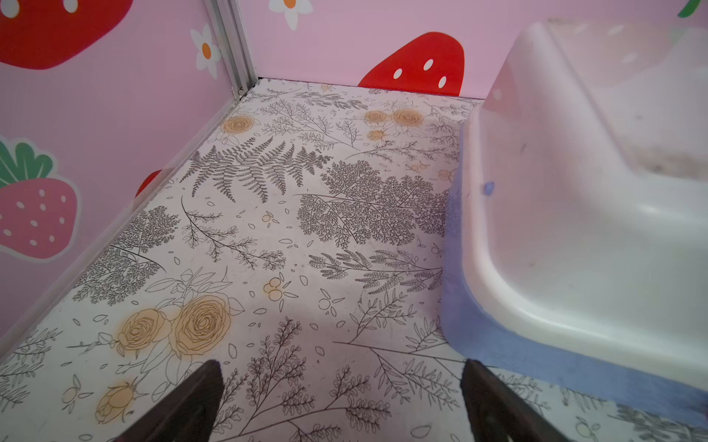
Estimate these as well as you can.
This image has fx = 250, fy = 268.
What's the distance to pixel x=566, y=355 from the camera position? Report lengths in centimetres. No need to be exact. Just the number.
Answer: 11
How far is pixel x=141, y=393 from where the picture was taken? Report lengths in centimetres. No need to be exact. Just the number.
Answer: 15
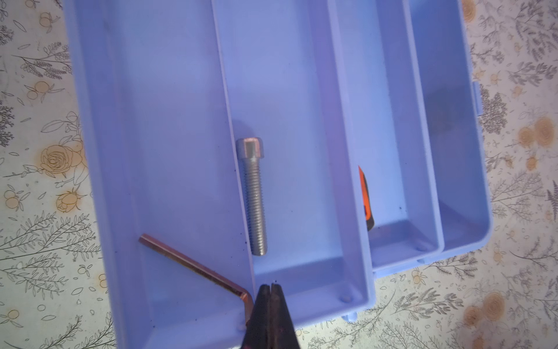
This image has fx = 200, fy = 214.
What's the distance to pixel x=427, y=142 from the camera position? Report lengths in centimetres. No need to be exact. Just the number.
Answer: 15
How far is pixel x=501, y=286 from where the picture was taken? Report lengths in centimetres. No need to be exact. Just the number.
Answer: 28
